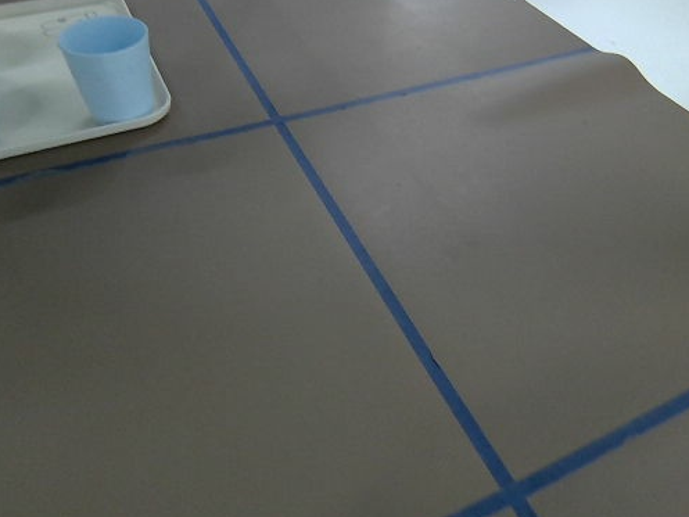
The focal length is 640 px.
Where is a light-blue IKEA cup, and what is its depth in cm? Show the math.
Position in the image: (107, 53)
Opposite edges: (101, 16), (112, 123)
Apparent size = sqrt((112 - 101)^2 + (123 - 16)^2) = 108 px
Actual size: about 9.8 cm
Depth = focal length * actual size / apparent size = 640 * 9.8 / 108 = 58.1 cm
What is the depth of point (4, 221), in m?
0.511
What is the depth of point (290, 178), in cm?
56.5
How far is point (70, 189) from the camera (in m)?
0.543
